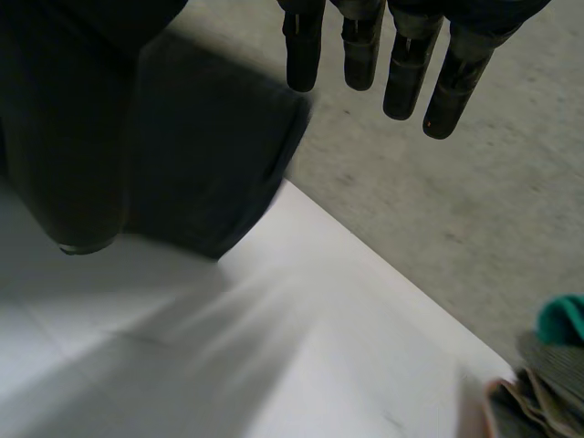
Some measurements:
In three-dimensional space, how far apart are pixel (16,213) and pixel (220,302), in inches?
It's about 5.9 inches.

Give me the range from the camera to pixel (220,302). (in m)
Estimated at 0.280 meters.

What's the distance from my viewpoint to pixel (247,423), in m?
Roughly 0.209 meters from the viewpoint.

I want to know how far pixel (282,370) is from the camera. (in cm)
26.1 centimeters.

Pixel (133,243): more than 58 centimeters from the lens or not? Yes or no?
No

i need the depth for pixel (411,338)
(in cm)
Depth: 44.1 centimeters.

